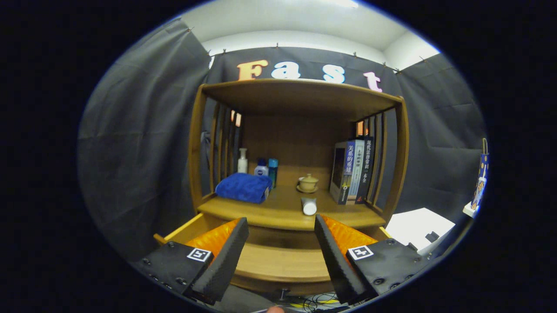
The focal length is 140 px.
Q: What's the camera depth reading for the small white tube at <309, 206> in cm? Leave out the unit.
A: 40.2
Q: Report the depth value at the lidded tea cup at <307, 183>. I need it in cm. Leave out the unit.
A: 57.2
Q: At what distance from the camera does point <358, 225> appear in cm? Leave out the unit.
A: 31.4
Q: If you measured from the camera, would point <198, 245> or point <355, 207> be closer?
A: point <198, 245>
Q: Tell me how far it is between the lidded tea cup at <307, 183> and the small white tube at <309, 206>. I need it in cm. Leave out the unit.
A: 17.8
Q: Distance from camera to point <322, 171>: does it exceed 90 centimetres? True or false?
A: false
